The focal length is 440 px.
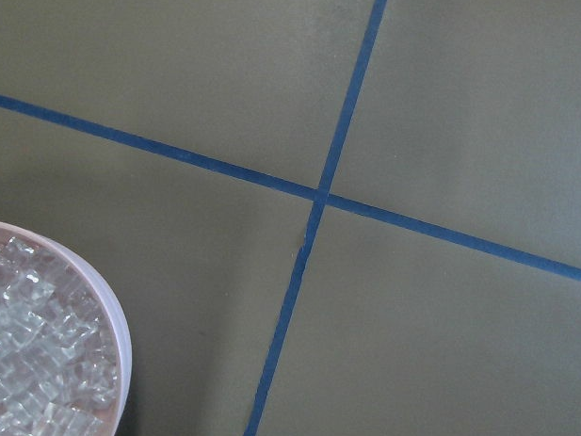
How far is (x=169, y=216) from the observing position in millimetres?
370

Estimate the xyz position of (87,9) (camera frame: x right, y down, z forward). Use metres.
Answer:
(-0.174, -0.179, 0.373)

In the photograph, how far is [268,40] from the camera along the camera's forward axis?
37.4 cm

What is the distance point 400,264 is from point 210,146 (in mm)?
191

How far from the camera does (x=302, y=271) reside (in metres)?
0.37

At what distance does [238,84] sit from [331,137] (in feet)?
0.30

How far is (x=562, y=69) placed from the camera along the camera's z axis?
0.38 metres

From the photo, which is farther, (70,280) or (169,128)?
(169,128)

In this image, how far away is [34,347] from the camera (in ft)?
1.01

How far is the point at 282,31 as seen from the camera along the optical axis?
0.37 meters

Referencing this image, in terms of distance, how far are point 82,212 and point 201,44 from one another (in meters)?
0.17

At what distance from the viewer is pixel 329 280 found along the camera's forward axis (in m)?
0.37

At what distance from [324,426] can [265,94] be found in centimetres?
28.6

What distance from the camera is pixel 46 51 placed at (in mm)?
372

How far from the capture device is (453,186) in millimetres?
373

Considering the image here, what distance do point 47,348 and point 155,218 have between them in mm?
125

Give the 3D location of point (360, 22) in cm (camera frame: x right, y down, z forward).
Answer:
(6.0, -16.9, 37.5)

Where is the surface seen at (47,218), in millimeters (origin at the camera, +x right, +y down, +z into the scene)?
(-206, 0, 368)

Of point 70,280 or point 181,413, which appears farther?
point 181,413

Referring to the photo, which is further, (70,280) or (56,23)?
(56,23)

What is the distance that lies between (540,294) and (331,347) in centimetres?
18.5
